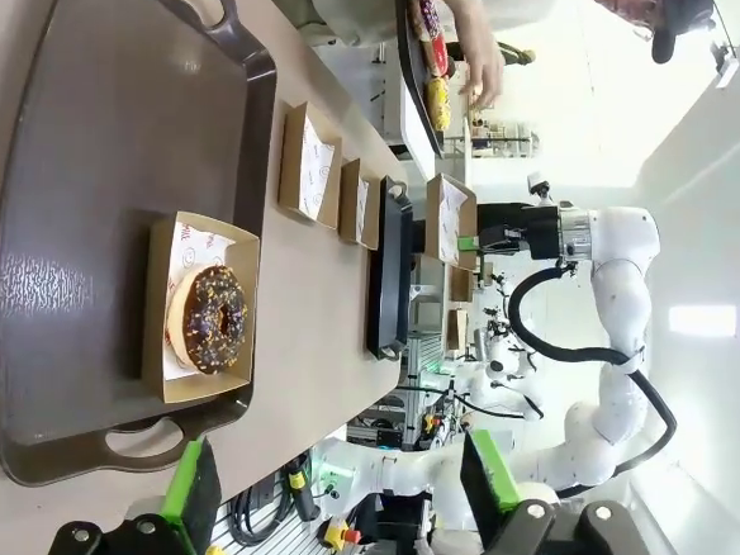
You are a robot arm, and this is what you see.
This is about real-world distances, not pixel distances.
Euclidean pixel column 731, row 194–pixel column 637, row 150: 2.06 metres.
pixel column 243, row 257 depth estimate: 0.44 metres.
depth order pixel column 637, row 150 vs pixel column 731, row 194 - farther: Pixel column 637, row 150.
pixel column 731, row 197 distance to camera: 2.20 metres.
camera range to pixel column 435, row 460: 1.04 metres.
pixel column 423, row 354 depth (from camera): 2.82 metres.
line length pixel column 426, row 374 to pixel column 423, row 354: 0.13 metres.
